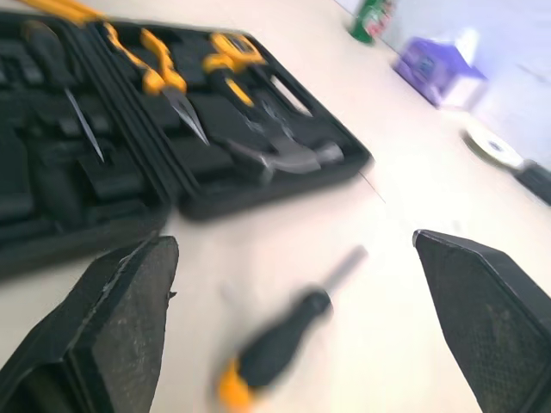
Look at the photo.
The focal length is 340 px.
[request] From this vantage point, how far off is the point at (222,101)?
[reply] Approximately 29cm.
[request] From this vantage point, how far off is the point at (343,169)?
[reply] Approximately 29cm.
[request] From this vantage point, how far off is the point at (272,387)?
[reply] Approximately 17cm.
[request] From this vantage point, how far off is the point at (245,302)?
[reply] Approximately 20cm.
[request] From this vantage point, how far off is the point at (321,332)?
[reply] Approximately 20cm.
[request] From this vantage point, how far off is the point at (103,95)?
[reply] Approximately 24cm.
